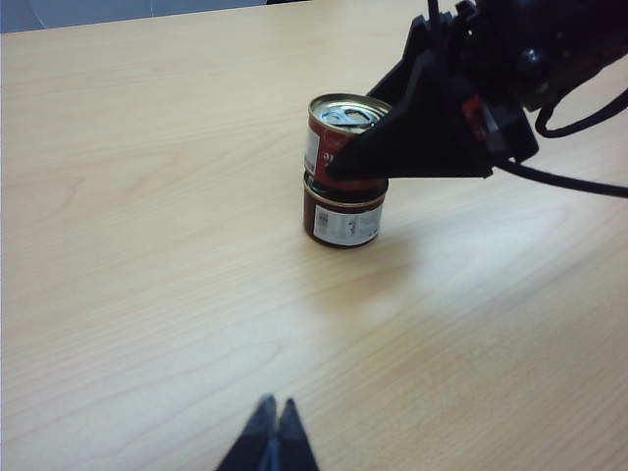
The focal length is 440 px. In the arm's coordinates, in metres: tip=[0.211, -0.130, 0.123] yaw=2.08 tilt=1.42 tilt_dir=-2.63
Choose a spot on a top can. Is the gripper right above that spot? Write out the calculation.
Top can: pixel (339, 137)
Going straight down, the gripper lands: below the picture
Error right in the picture ≈ 0.016 m
Error up in the picture ≈ 0.173 m
Picture right, in the arm's axes = (cos(yaw), sin(yaw)) = (cos(2.08), sin(2.08)) = (-0.487, 0.873)
Picture up, in the arm's axes = (-sin(yaw), cos(yaw)) = (-0.873, -0.487)
Move = error right × picture right + error up × picture up = 0.016 × (-0.487, 0.873) + 0.173 × (-0.873, -0.487) = (-0.159, -0.070) m
Target = tip + move = (0.211, -0.130) + (-0.159, -0.070) = (0.052, -0.200) m
Length of the move = √((-0.159)² + (-0.070)²) = 0.174 m
Lined up (within 0.02 m)? 0.174 ≥ 0.02, so no
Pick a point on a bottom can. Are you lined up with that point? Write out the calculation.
Bottom can: pixel (342, 219)
Going straight down, the gripper lands: below the picture
Error right in the picture ≈ 0.020 m
Error up in the picture ≈ 0.172 m
Picture right, in the arm's axes = (cos(yaw), sin(yaw)) = (cos(2.08), sin(2.08)) = (-0.487, 0.873)
Picture up, in the arm's axes = (-sin(yaw), cos(yaw)) = (-0.873, -0.487)
Move = error right × picture right + error up × picture up = 0.020 × (-0.487, 0.873) + 0.172 × (-0.873, -0.487) = (-0.160, -0.066) m
Target = tip + move = (0.211, -0.130) + (-0.160, -0.066) = (0.051, -0.196) m
Length of the move = √((-0.160)² + (-0.066)²) = 0.173 m
Lined up (within 0.02 m)? 0.173 ≥ 0.02, so no
